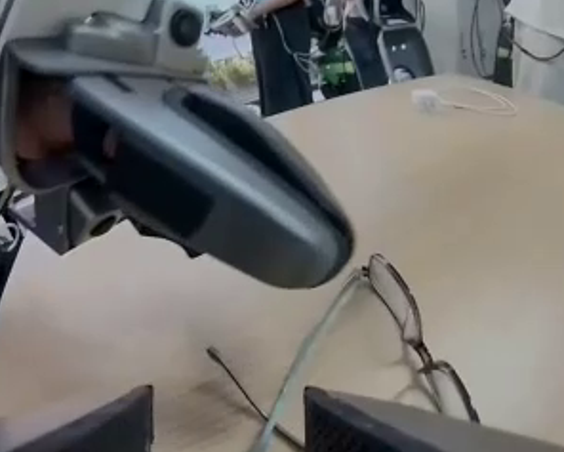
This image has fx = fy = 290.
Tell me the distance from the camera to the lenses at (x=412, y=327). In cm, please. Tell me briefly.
Roughly 17.3 centimetres.

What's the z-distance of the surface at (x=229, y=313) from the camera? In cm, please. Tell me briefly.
The camera is 19.9 centimetres from the surface at (x=229, y=313).

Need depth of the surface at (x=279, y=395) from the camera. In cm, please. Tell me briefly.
Roughly 14.8 centimetres.

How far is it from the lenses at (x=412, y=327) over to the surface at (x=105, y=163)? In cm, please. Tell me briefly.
The distance is about 19.1 centimetres.

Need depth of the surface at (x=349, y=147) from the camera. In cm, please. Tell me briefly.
Approximately 38.7 centimetres.

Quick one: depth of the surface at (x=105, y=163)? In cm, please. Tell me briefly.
Roughly 10.1 centimetres.

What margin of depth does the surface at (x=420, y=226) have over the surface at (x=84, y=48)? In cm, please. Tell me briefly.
About 15.0 centimetres.

